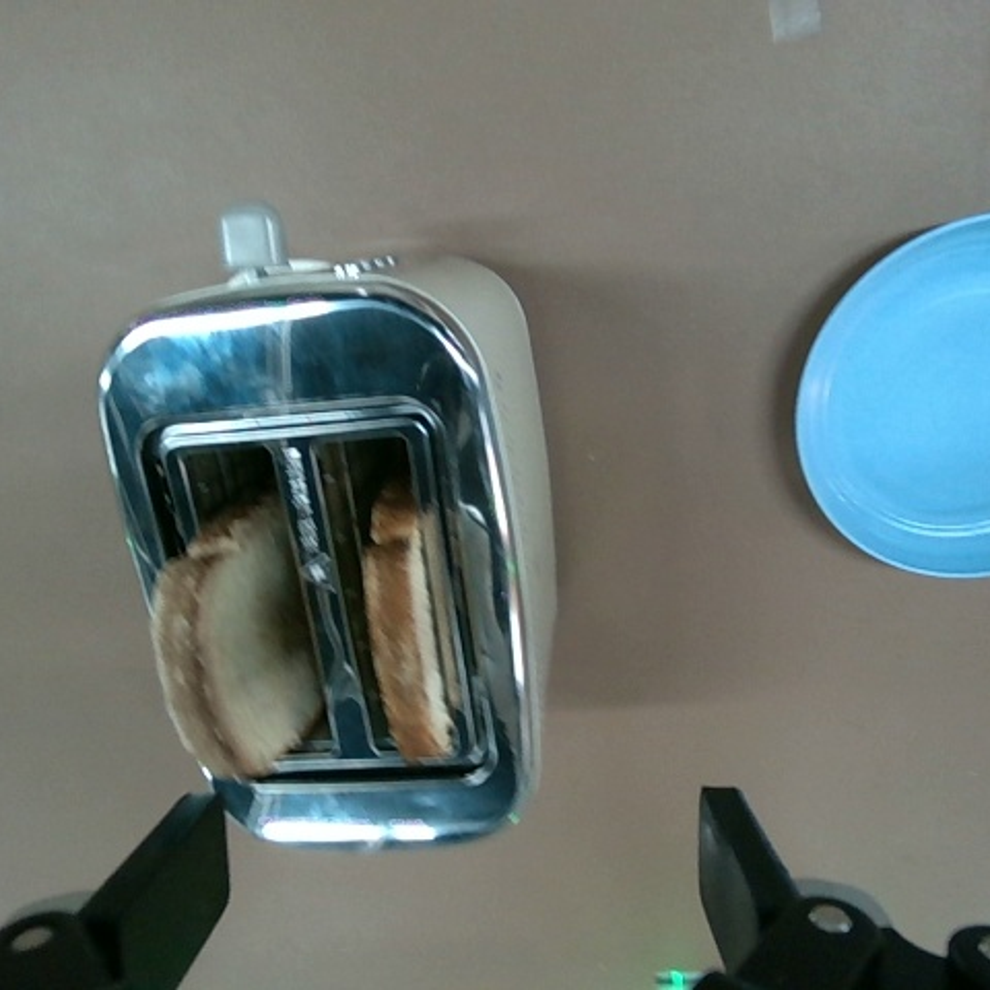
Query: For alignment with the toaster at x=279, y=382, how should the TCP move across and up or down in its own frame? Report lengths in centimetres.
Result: left 7.5 and up 9.4
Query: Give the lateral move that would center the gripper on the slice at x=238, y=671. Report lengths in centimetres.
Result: left 9.4
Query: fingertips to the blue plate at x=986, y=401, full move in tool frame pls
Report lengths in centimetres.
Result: right 26.8, up 9.4 and forward 28.3
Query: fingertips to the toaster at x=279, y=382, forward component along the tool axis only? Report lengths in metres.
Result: 0.129
